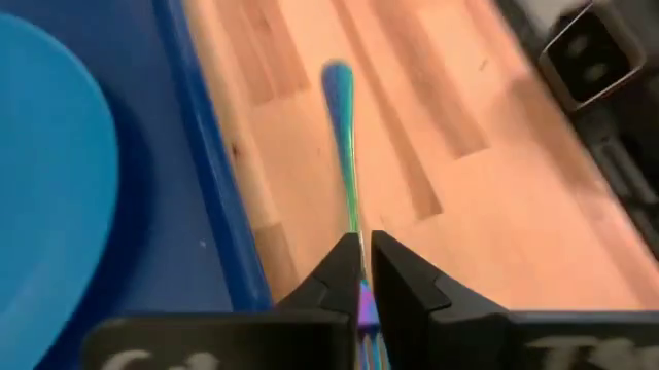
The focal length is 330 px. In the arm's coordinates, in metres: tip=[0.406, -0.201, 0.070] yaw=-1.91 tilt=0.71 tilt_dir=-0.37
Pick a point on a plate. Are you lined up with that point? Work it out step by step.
Plate: at (58, 138)
Going straight down, the gripper lands at: (349, 271)
Error right in the picture ≈ -0.157 m
Error up in the picture ≈ 0.069 m
Picture right, in the arm's axes = (cos(yaw), sin(yaw)) = (cos(-1.91), sin(-1.91)) = (-0.333, -0.943)
Picture up, in the arm's axes = (-sin(yaw), cos(yaw)) = (0.943, -0.333)
Move = error right × picture right + error up × picture up = -0.157 × (-0.333, -0.943) + 0.069 × (0.943, -0.333) = (0.117, 0.125) m
New position = tip + move = (0.406, -0.201) + (0.117, 0.125) = (0.523, -0.076) m
Distance to move = √(0.117² + 0.125²) = 0.171 m
Lined up (within 0.02 m)? 0.171 ≥ 0.02, so no
